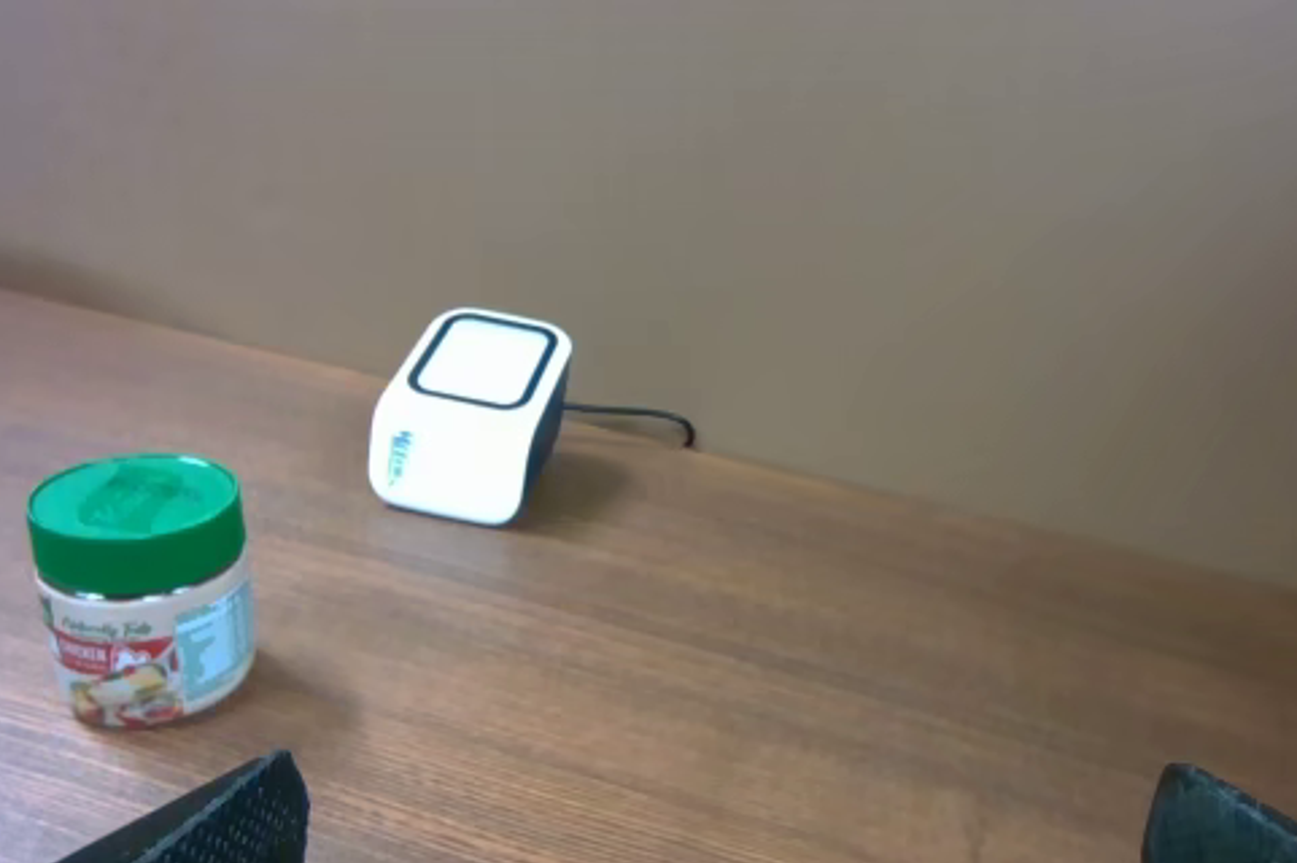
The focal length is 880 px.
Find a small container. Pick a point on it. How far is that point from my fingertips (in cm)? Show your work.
Where the fingertips would meet: at (723, 803), depth ≈ 9.5 cm
Small container: at (136, 529), depth ≈ 29.5 cm
Forward = object depth − fingertip depth = 29.5 − 9.5 = 20.0 cm
Right of the fingertips ≈ -20.0 cm
Down from the fingertips ≈ -1.9 cm
Total distance = √(forward² + right² + down²) = √(20.0² + (-20.0)² + (-1.9)²) = 28.3 cm
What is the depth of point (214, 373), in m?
0.617
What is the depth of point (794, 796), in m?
0.351
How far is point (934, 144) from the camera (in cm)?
53.3
